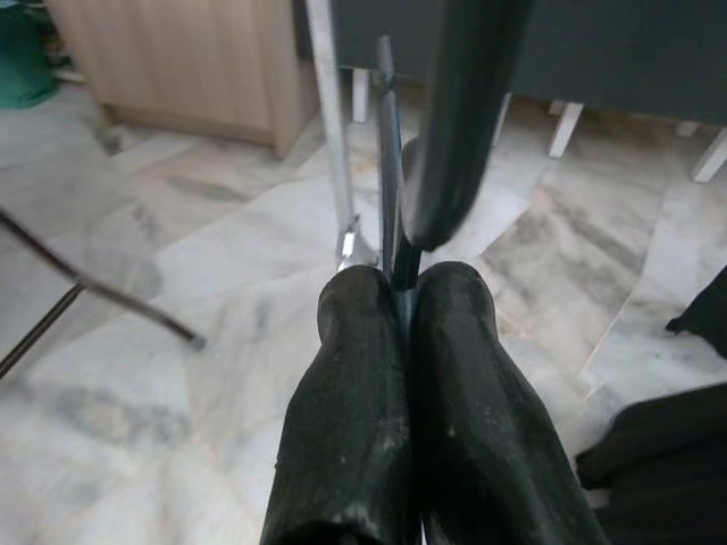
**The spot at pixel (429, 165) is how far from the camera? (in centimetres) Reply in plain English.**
The distance from the camera to the spot at pixel (429, 165) is 7.0 cm.

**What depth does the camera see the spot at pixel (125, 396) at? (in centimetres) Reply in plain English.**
Seen from the camera, the spot at pixel (125, 396) lies at a depth of 77.9 cm.

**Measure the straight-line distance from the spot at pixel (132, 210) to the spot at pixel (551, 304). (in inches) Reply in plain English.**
As the crow flies, the spot at pixel (132, 210) to the spot at pixel (551, 304) is 37.7 in.

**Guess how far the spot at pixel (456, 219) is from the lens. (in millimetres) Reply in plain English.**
From the viewpoint of this photo, the spot at pixel (456, 219) is 74 mm away.

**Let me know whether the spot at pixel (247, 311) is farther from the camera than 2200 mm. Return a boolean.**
false

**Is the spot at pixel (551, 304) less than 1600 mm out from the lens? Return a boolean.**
true

